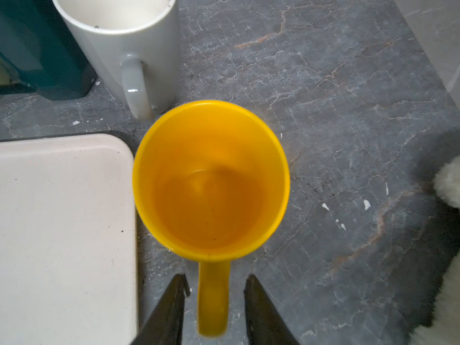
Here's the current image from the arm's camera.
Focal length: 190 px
Would moving the gripper 10 cm in its pointing direction leave it still before the tray at (40, 223)? Answer yes or no.

No

Is the tray at (40, 223) located at the right of the gripper, in this picture? Answer yes or no.

No

